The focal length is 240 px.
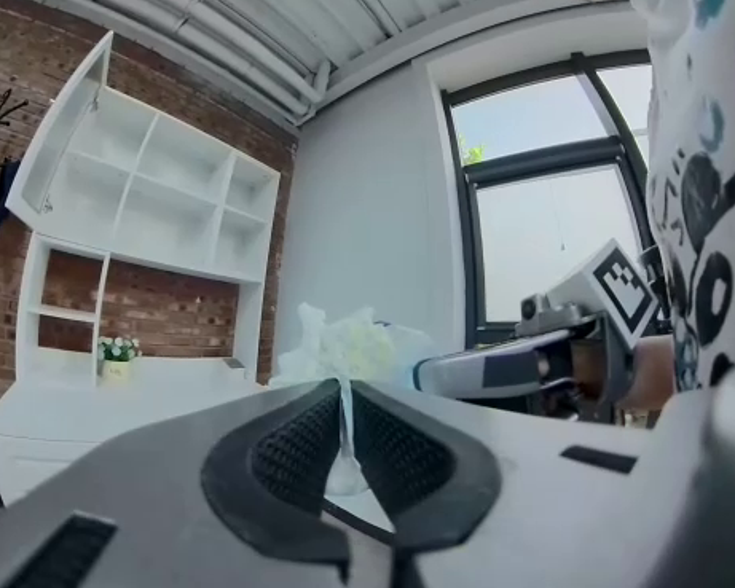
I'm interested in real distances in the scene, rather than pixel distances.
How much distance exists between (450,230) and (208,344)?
1.38m

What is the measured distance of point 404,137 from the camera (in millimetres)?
1174

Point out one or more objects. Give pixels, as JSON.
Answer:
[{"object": "pack", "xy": [349, 341]}]

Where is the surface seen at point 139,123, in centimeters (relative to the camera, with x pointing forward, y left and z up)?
(64.8, 104.2, 76.2)

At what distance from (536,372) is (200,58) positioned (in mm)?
1927

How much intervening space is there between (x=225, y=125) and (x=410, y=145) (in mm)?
1220

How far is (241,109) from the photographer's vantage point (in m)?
1.27

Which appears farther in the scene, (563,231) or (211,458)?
(563,231)

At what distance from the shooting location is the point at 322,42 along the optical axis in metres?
1.14

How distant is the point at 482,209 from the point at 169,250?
165.8 centimetres

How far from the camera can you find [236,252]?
1260mm

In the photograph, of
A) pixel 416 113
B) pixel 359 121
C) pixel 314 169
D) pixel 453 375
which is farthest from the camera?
pixel 314 169

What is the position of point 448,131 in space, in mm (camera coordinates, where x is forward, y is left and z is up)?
(1223, -511, 955)

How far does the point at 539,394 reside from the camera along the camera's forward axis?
0.426 ft

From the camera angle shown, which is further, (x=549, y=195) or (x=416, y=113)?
(x=416, y=113)

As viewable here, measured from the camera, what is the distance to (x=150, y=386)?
73.7 cm

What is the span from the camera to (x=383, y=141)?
124.4cm

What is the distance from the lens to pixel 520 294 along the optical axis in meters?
1.09
